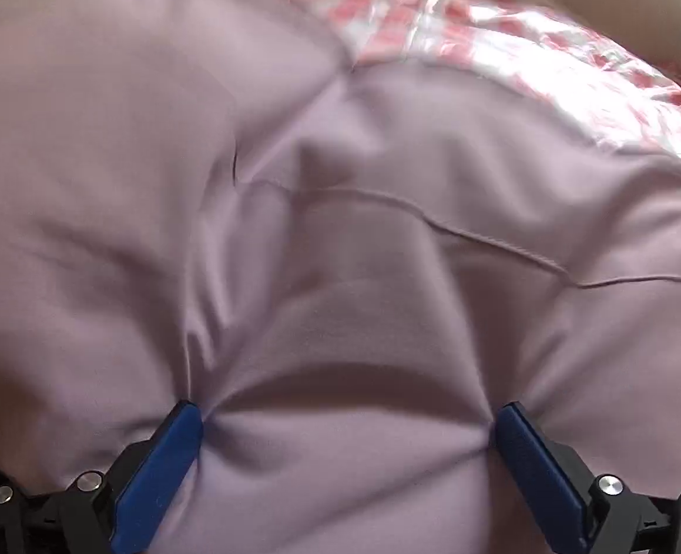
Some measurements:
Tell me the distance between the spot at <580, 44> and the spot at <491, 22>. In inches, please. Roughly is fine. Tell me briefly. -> Somewhere around 9 inches.
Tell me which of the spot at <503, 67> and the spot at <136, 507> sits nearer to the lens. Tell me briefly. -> Should be the spot at <136, 507>.
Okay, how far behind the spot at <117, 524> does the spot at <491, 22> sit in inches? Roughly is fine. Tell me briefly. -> Approximately 21 inches.
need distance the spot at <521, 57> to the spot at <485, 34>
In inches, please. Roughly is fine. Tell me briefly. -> 4 inches
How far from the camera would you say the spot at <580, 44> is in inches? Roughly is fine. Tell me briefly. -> I'd estimate 22 inches.
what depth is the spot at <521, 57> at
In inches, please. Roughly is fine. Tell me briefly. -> I'd say 20 inches.
